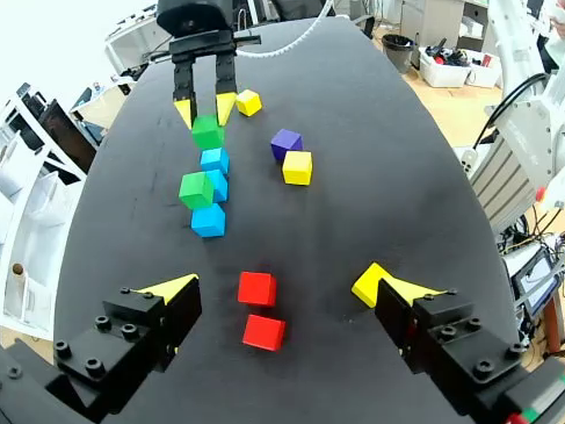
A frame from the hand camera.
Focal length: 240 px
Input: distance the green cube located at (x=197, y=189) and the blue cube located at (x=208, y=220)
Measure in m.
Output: Roughly 0.037 meters.
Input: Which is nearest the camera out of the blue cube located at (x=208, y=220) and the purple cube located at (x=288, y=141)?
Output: Going with the blue cube.
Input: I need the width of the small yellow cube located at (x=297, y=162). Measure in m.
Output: 0.034 meters
